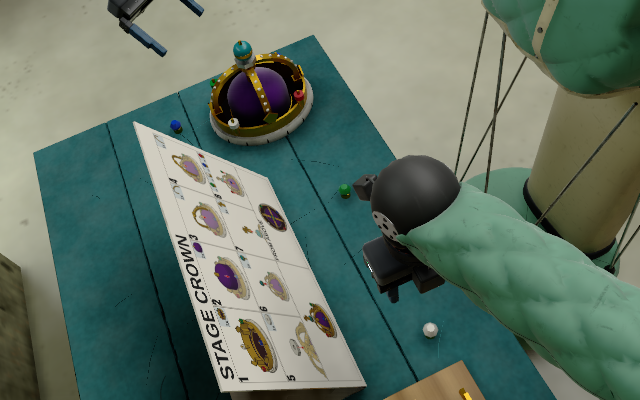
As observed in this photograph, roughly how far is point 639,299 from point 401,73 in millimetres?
1924

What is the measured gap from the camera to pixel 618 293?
0.407m

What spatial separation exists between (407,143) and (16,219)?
1502 millimetres

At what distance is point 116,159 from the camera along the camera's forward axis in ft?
3.708

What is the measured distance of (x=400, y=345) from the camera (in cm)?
85.6

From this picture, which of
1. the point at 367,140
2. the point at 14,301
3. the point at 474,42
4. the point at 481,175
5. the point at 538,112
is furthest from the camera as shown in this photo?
the point at 474,42

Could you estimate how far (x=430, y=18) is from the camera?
7.795 ft

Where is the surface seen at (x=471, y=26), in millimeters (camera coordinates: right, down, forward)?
(628, -719, 2318)

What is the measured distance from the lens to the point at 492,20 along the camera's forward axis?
7.610ft

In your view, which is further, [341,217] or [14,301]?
[14,301]

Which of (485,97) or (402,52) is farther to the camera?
(402,52)

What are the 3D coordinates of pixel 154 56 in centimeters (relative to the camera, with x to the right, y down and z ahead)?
(-73.7, -63.9, 249.2)

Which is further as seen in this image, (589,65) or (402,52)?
(402,52)

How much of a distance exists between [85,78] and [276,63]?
166.6cm

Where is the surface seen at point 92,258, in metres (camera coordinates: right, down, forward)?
(-0.412, 0.106, 1.014)

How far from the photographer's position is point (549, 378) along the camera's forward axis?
61.84 inches

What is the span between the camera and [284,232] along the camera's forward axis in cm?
95.0

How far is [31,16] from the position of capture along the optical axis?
276.9 centimetres

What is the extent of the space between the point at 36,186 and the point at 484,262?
7.038 ft

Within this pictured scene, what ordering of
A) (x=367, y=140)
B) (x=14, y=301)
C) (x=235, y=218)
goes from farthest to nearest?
(x=14, y=301), (x=367, y=140), (x=235, y=218)

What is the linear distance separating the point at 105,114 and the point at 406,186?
2112 mm

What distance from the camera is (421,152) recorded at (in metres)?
2.027

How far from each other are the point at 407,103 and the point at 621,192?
41.19 inches
